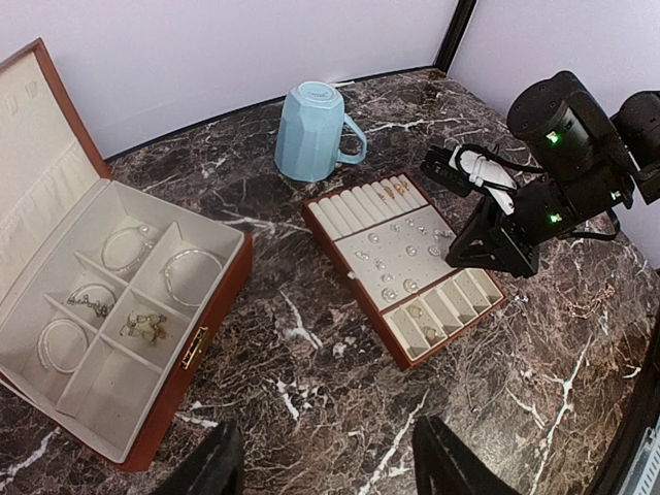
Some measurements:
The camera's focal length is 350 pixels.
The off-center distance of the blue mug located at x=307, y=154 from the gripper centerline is 2.1 cm left.
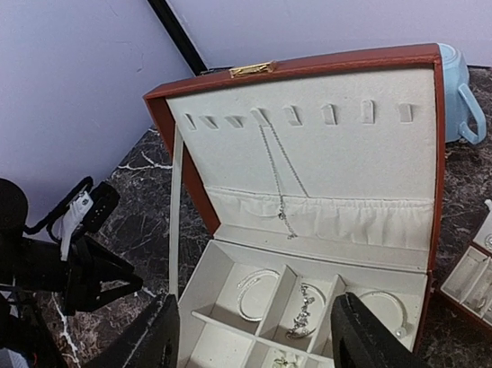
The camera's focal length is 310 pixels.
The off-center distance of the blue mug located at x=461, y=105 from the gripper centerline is 24.4 cm right.
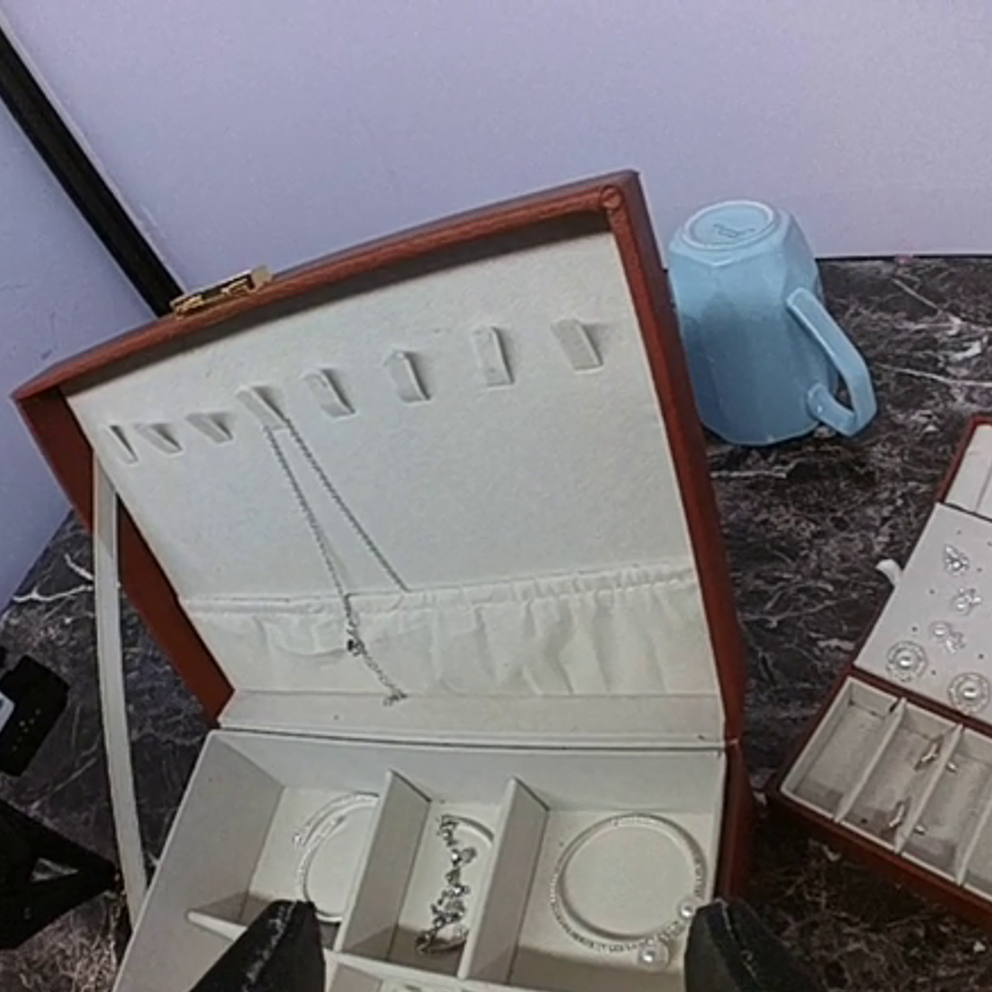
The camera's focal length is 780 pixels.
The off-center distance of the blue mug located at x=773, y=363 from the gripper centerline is 12.9 cm right.
